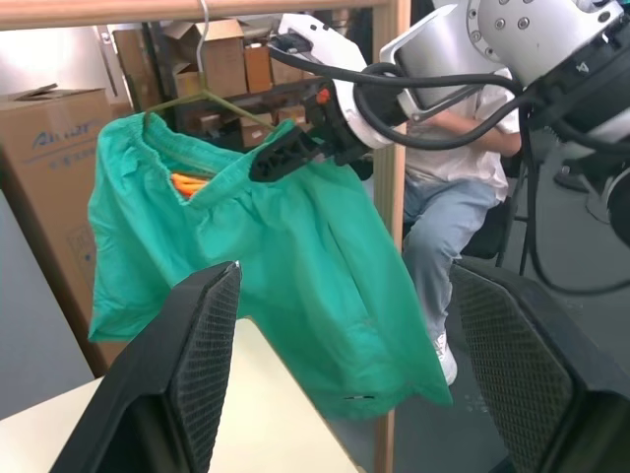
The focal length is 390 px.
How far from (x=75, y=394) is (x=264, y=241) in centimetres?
23.0

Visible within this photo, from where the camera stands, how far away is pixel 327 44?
283 mm

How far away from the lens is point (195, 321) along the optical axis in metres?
0.072

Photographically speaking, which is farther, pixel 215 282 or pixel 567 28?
pixel 567 28

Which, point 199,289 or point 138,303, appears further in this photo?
point 138,303

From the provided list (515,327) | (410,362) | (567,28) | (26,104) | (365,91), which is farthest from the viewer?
(26,104)

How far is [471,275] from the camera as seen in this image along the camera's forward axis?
96 millimetres

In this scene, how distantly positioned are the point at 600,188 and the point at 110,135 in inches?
17.75

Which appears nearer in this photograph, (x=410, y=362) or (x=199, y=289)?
(x=199, y=289)

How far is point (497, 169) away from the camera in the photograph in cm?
103.4

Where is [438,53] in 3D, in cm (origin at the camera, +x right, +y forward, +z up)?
(8.1, 25.5, 12.3)

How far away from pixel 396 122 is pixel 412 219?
30.79 inches

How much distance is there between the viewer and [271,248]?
411mm

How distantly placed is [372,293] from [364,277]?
2.2 centimetres

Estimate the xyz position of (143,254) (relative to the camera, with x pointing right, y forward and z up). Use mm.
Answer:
(-196, 440, -18)

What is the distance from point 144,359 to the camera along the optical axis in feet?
0.212

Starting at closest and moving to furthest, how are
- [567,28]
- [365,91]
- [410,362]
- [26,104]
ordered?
[567,28], [365,91], [410,362], [26,104]

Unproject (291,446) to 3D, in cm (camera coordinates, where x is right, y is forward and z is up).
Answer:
(-1.8, 28.9, -15.5)

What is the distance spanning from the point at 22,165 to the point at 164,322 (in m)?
1.053

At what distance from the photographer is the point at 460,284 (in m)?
0.102

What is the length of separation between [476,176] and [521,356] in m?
1.046

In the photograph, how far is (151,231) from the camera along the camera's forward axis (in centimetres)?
41.5

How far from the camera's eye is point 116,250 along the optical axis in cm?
44.2
